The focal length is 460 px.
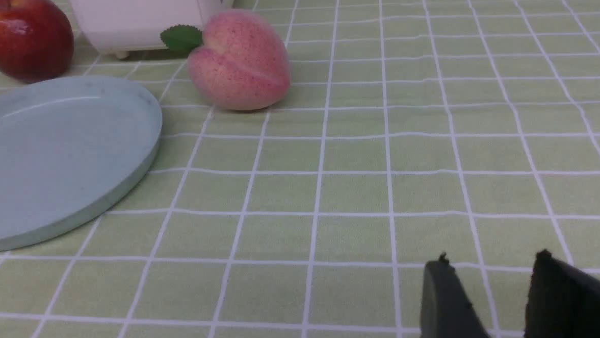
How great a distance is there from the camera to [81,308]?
10.19 inches

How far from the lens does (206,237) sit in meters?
0.288

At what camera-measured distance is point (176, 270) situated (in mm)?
271

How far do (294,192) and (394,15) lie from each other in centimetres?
27.3

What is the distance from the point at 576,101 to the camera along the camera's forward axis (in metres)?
0.350

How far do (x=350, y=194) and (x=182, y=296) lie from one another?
12.1 centimetres

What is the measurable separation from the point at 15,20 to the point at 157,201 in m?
0.227

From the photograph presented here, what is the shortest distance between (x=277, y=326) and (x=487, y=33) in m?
0.349

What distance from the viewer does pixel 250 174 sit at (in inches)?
12.90

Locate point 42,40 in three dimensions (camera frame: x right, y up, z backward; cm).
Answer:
(-22.6, 11.2, -41.6)

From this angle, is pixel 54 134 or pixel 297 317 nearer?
pixel 297 317

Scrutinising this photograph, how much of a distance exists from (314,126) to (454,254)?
15.2cm

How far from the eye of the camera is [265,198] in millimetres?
308

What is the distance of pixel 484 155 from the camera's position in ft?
1.040

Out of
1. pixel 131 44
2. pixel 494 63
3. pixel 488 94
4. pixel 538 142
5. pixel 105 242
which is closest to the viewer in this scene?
pixel 105 242

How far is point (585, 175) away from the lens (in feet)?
0.955

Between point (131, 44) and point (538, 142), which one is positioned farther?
point (131, 44)

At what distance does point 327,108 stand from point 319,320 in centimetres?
19.1

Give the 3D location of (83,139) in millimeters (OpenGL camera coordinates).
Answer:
(-171, 23, -373)

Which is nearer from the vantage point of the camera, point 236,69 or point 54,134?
point 236,69

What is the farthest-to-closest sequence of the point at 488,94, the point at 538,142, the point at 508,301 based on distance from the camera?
the point at 488,94 → the point at 538,142 → the point at 508,301

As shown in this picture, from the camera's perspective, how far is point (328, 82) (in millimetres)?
408

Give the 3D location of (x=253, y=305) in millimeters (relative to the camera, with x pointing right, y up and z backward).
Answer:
(-25, -74, -248)
